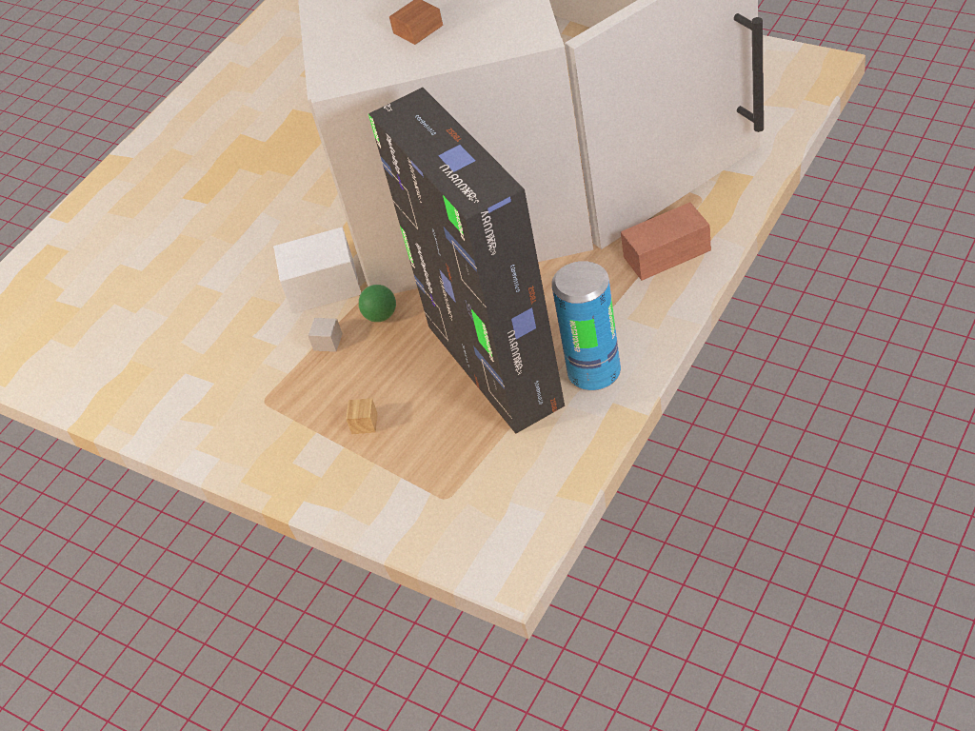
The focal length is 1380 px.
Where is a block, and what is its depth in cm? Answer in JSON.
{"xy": [416, 21], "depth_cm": 131.3}
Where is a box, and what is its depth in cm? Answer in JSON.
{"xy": [471, 256], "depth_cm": 116.1}
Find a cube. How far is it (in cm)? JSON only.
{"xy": [362, 416], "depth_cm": 134.9}
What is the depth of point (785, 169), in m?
1.517
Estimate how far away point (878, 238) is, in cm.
233.4
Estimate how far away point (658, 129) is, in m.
1.422
